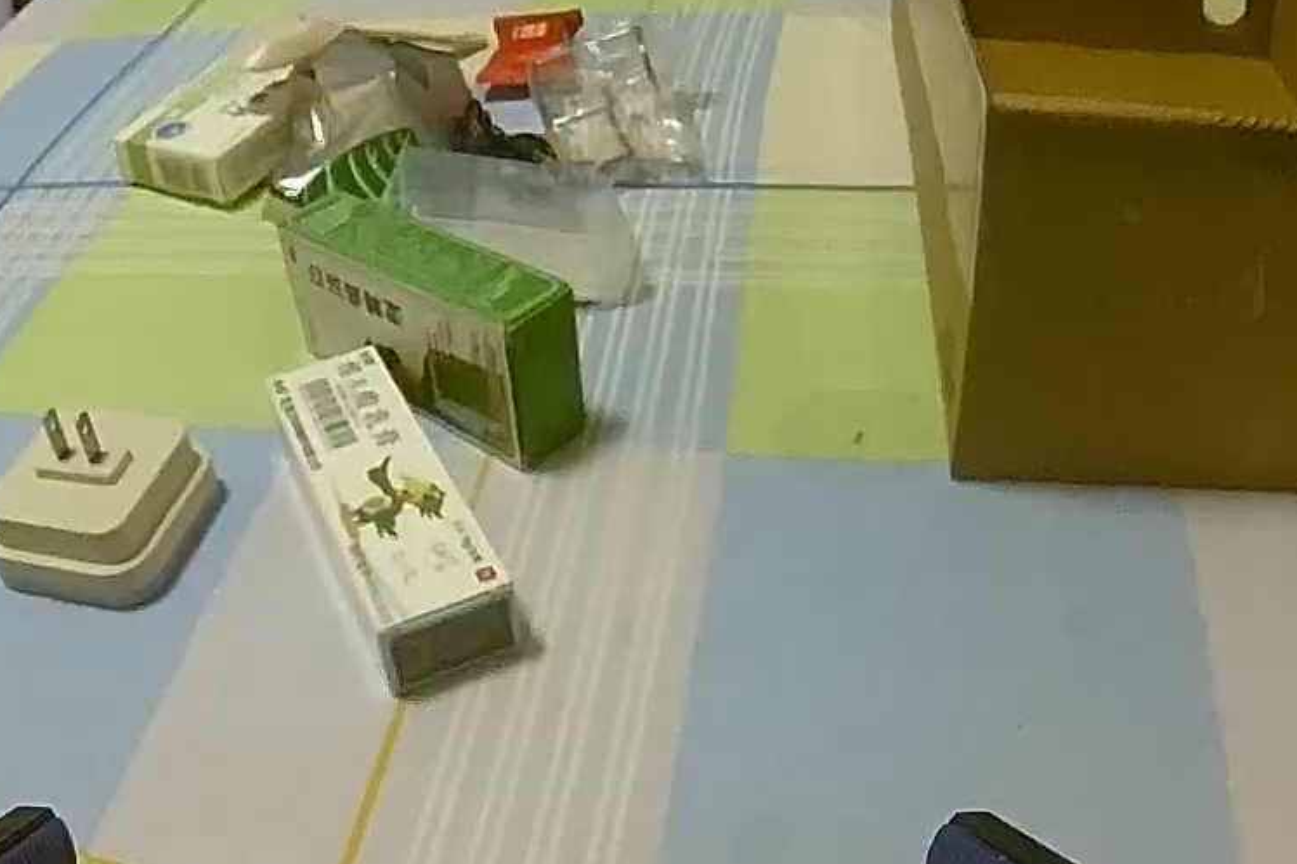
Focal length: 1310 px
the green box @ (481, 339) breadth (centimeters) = 5
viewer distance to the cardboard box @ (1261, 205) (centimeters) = 30
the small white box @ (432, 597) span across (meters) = 0.04
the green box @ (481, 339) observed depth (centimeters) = 39
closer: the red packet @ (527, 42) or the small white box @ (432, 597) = small white box
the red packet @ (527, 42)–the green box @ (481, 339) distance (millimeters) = 280
